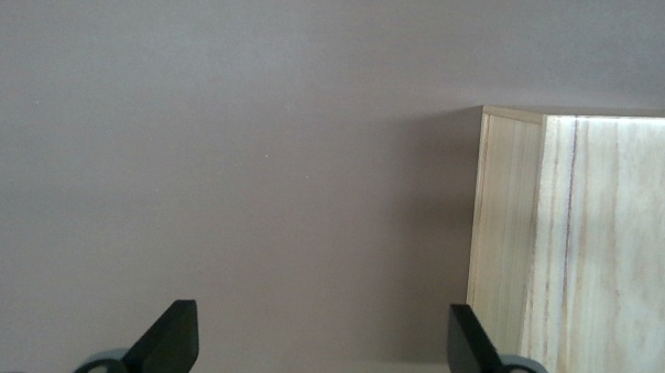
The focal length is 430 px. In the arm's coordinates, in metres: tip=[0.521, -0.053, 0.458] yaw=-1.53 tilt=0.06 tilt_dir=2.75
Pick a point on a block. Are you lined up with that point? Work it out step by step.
Block: at (582, 286)
Spot straight below the gripper: (351, 164)
Offset right in the picture ≈ 0.236 m
Offset up in the picture ≈ -0.098 m
Picture right, in the arm's axes = (cos(yaw), sin(yaw)) = (cos(-1.53), sin(-1.53)) = (0.041, -0.999)
Picture up, in the arm's axes = (-sin(yaw), cos(yaw)) = (0.999, 0.041)
Move = offset right × picture right + offset up × picture up = 0.236 × (0.041, -0.999) + (-0.098) × (0.999, 0.041) = (-0.088, -0.240) m
New position = tip + move = (0.521, -0.053) + (-0.088, -0.240) = (0.433, -0.293) m
Distance to move = √((-0.088)² + (-0.240)²) = 0.256 m
Lined up (within 0.02 m)? 0.256 ≥ 0.02, so no
